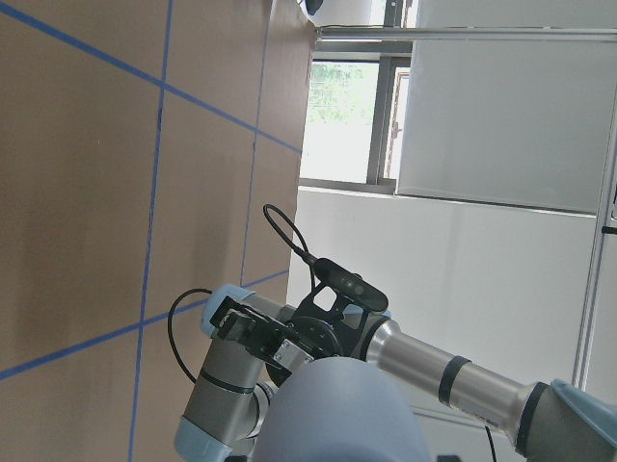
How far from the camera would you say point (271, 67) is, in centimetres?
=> The depth is 115.9 centimetres.
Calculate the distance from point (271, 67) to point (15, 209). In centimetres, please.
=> It comes to 79.9 centimetres.
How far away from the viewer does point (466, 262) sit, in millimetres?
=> About 2230 millimetres.
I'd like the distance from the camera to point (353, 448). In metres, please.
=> Its depth is about 0.166 metres.
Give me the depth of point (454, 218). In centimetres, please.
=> About 224.5 centimetres.
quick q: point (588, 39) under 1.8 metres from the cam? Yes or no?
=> Yes.
